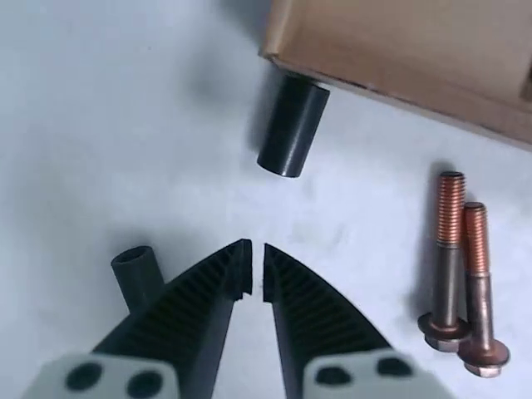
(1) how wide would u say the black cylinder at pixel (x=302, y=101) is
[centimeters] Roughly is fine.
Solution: Best guess: 2 centimeters.
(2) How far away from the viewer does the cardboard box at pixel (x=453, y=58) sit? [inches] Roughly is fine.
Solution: Maybe 6 inches.
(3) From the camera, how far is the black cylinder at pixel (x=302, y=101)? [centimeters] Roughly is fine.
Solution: Its depth is about 14 centimeters.
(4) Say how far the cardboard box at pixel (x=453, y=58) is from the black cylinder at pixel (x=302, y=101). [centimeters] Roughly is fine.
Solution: 6 centimeters
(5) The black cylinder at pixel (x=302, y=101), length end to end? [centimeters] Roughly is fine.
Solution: Somewhere around 4 centimeters.
